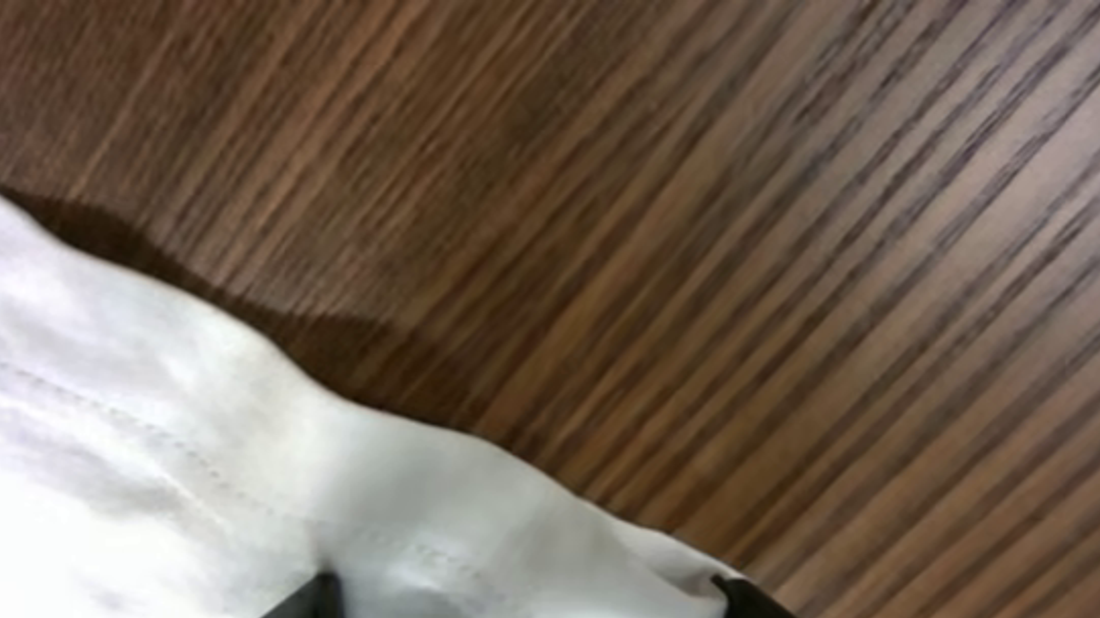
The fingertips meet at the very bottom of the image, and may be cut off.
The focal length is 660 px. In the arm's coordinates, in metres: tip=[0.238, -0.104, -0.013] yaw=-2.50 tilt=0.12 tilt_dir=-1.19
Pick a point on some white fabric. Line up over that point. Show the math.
White fabric: pixel (141, 478)
Where the gripper would land: (537, 605)
Gap right in the image ~ -0.055 m
Gap up in the image ~ 0.020 m
Image right, in the arm's axes = (cos(yaw), sin(yaw)) = (cos(-2.50), sin(-2.50)) = (-0.801, -0.598)
Image up, in the arm's axes = (-sin(yaw), cos(yaw)) = (0.598, -0.801)
Move = gap right * image right + gap up * image up = -0.055 * (-0.801, -0.598) + 0.020 * (0.598, -0.801) = (0.056, 0.017) m
New position = tip + move = (0.238, -0.104) + (0.056, 0.017) = (0.294, -0.087) m
Distance to move = sqrt(0.056**2 + 0.017**2) = 0.059 m
Lined up before the move (within 0.02 m)? 0.059 >= 0.02, so no
